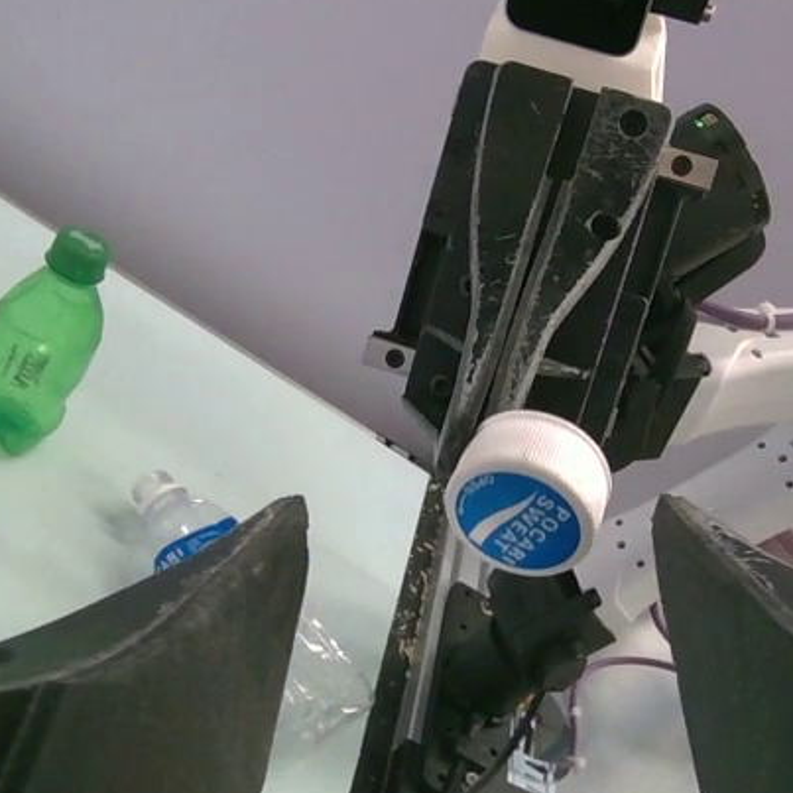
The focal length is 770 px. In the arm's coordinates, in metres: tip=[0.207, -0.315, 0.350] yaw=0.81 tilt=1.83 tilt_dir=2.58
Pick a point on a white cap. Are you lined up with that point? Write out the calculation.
White cap: pixel (532, 481)
Spot straight below the gripper: (479, 510)
Gap right in the image ≈ 0.006 m
Gap up in the image ≈ 0.004 m
Image right, in the arm's axes = (cos(yaw), sin(yaw)) = (cos(0.81), sin(0.81)) = (0.689, 0.724)
Image up, in the arm's axes = (-sin(yaw), cos(yaw)) = (-0.724, 0.689)
Move = gap right × image right + gap up × image up = 0.006 × (0.689, 0.724) + 0.004 × (-0.724, 0.689) = (0.001, 0.007) m
New position = tip + move = (0.207, -0.315) + (0.001, 0.007) = (0.208, -0.308) m
Distance to move = √(0.001² + 0.007²) = 0.007 m
Lined up (within 0.02 m)? 0.007 < 0.02, so yes
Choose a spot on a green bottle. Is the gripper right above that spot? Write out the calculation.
Green bottle: pixel (42, 335)
Spot straight below the gripper: (479, 510)
Gap right in the image ≈ -0.155 m
Gap up in the image ≈ 0.287 m
Image right, in the arm's axes = (cos(yaw), sin(yaw)) = (cos(0.81), sin(0.81)) = (0.689, 0.724)
Image up, in the arm's axes = (-sin(yaw), cos(yaw)) = (-0.724, 0.689)
Move = gap right × image right + gap up × image up = -0.155 × (0.689, 0.724) + 0.287 × (-0.724, 0.689) = (-0.315, 0.086) m
New position = tip + move = (0.207, -0.315) + (-0.315, 0.086) = (-0.108, -0.229) m
Distance to move = √((-0.315)² + 0.086²) = 0.327 m
Lined up (within 0.02 m)? 0.327 ≥ 0.02, so no
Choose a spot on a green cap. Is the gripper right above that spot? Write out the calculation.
Green cap: pixel (77, 254)
Spot straight below the gripper: (479, 510)
Gap right in the image ≈ -0.157 m
Gap up in the image ≈ 0.300 m
Image right, in the arm's axes = (cos(yaw), sin(yaw)) = (cos(0.81), sin(0.81)) = (0.689, 0.724)
Image up, in the arm's axes = (-sin(yaw), cos(yaw)) = (-0.724, 0.689)
Move = gap right × image right + gap up × image up = -0.157 × (0.689, 0.724) + 0.300 × (-0.724, 0.689) = (-0.325, 0.093) m
New position = tip + move = (0.207, -0.315) + (-0.325, 0.093) = (-0.118, -0.222) m
Distance to move = √((-0.325)² + 0.093²) = 0.338 m
Lined up (within 0.02 m)? 0.338 ≥ 0.02, so no
